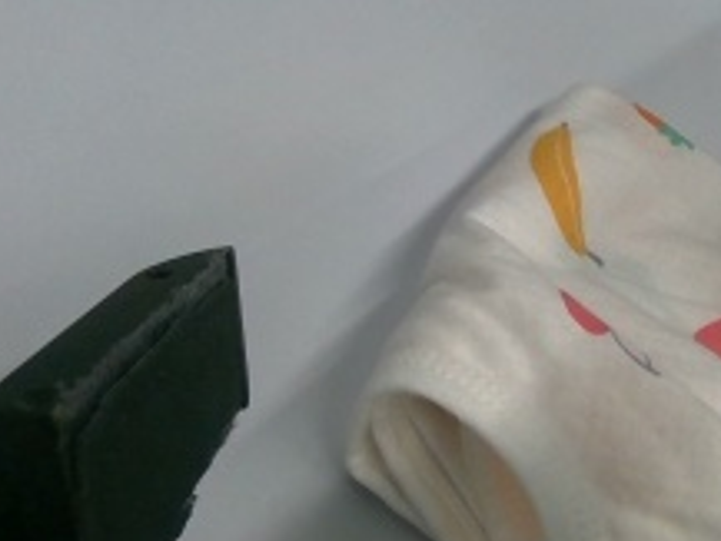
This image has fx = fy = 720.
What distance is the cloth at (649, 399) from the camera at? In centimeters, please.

13 centimeters

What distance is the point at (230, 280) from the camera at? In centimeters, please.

10 centimeters

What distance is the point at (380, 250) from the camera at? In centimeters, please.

18 centimeters

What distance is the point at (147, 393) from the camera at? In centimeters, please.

8 centimeters

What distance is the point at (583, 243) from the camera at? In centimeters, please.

18 centimeters

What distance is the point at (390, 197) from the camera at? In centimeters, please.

19 centimeters

